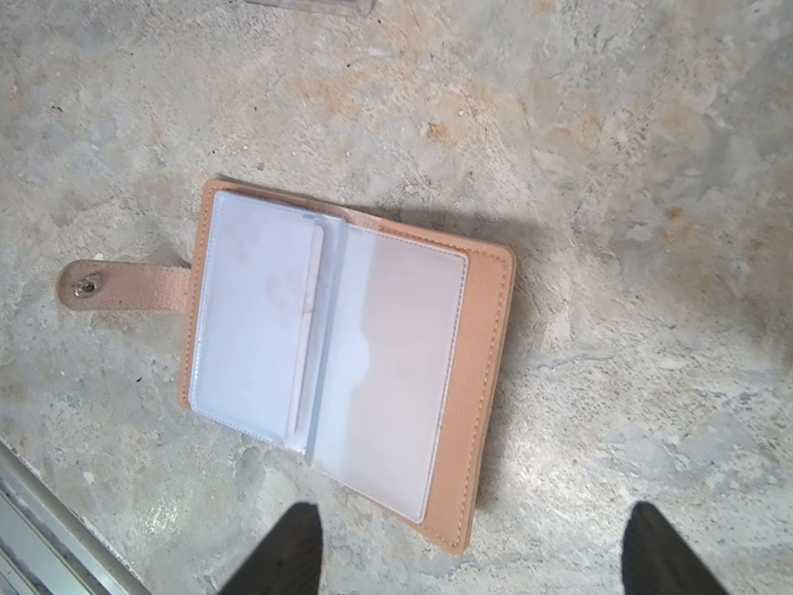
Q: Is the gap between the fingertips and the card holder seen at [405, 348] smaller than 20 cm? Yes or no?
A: yes
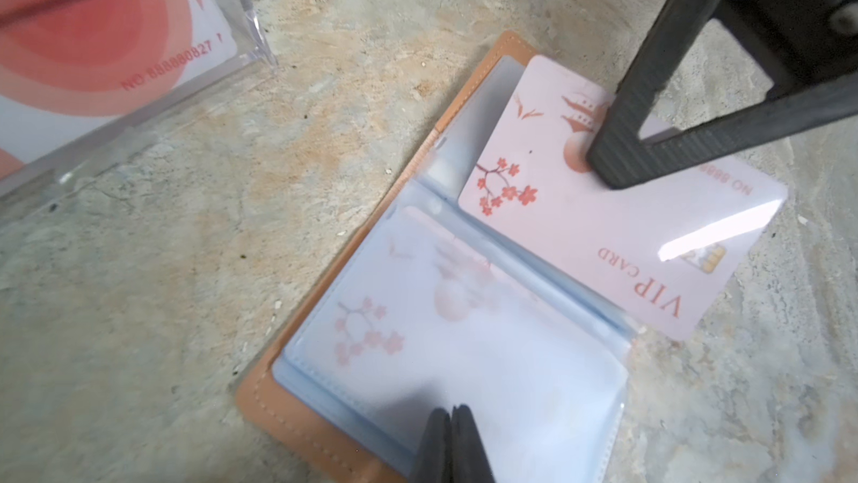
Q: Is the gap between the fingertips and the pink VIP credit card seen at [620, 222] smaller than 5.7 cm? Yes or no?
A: no
